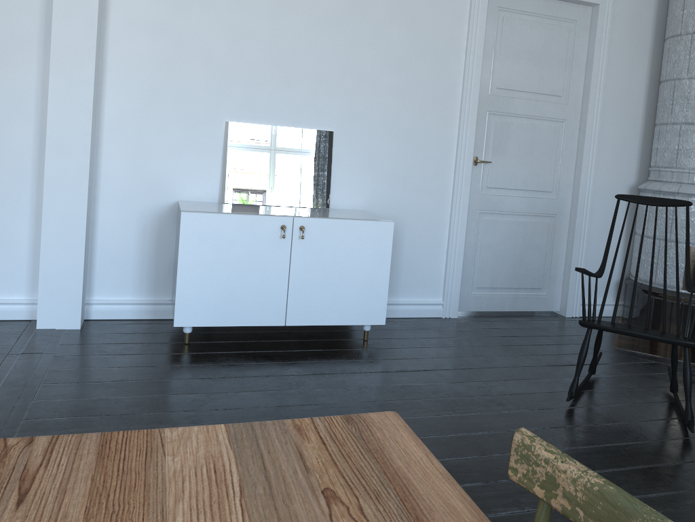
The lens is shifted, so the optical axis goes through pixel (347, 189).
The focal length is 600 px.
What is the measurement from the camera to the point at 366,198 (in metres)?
4.02

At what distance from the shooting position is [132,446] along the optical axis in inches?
30.5

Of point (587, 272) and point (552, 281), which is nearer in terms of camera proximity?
point (587, 272)

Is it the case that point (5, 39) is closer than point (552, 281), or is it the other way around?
point (5, 39)

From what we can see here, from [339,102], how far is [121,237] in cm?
159

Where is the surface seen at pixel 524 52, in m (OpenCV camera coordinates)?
(1.29, -0.99, 4.35)

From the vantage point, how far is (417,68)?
13.3 ft

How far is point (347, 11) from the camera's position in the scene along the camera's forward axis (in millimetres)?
3867

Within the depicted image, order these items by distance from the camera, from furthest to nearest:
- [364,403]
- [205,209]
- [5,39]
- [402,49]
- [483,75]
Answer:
[205,209] → [483,75] → [402,49] → [5,39] → [364,403]

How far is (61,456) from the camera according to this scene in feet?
2.42

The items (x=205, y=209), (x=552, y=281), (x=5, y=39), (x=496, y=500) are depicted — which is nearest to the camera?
(x=496, y=500)

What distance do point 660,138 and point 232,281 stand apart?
324 cm

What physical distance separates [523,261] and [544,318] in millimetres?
448

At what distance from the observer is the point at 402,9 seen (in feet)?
13.1

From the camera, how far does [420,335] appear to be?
3.78 metres

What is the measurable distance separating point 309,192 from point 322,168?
0.58 ft

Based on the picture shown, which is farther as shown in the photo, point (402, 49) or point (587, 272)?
point (402, 49)

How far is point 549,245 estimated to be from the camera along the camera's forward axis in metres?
4.56

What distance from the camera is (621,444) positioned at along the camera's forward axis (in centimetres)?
249

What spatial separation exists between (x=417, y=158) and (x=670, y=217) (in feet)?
6.01

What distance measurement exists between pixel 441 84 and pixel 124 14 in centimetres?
207

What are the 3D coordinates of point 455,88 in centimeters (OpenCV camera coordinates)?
(75, -70, 414)

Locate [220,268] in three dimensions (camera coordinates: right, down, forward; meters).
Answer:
(-0.68, 0.42, 3.20)
